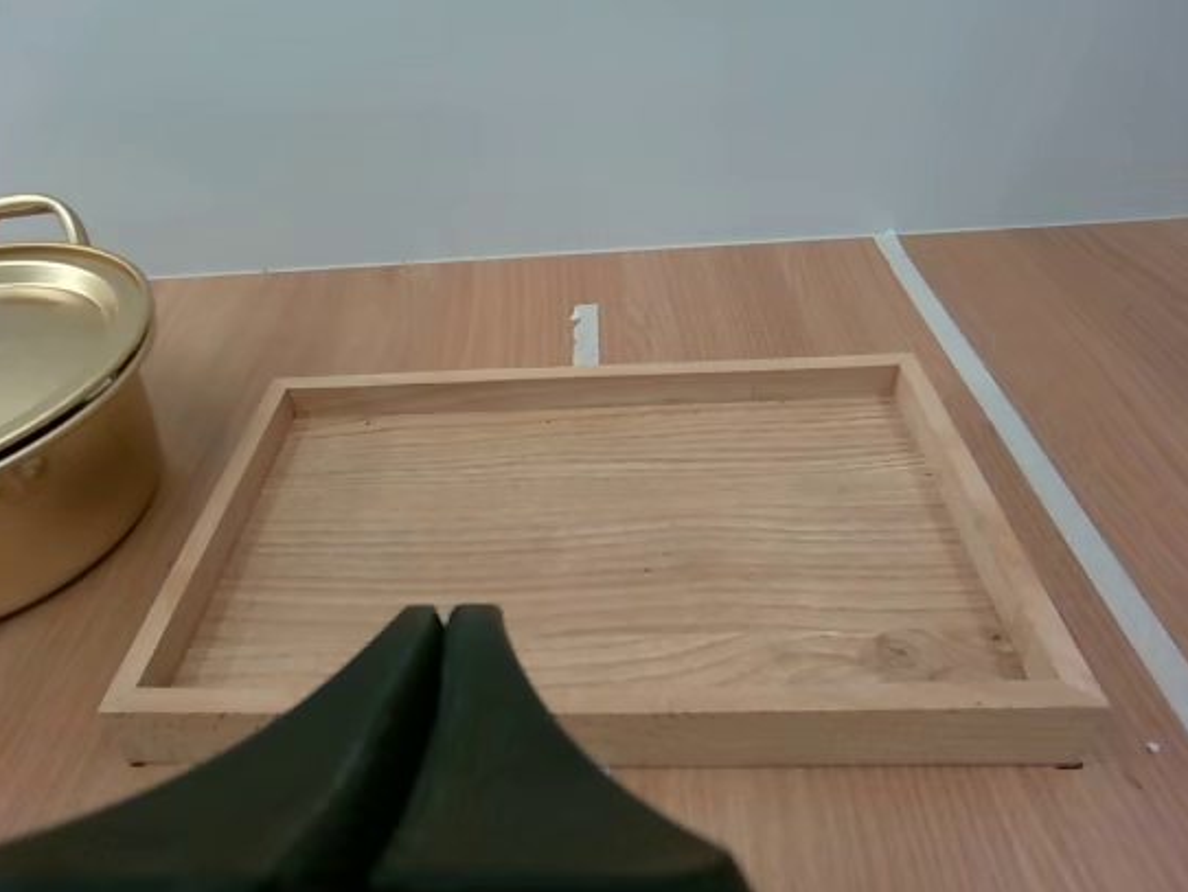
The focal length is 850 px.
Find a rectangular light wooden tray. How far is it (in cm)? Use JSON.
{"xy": [746, 562], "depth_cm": 27.3}
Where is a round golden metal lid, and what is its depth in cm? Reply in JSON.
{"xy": [40, 321], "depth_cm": 31.5}
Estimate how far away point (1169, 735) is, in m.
0.22
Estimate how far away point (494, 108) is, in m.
0.43
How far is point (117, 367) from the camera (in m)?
0.28
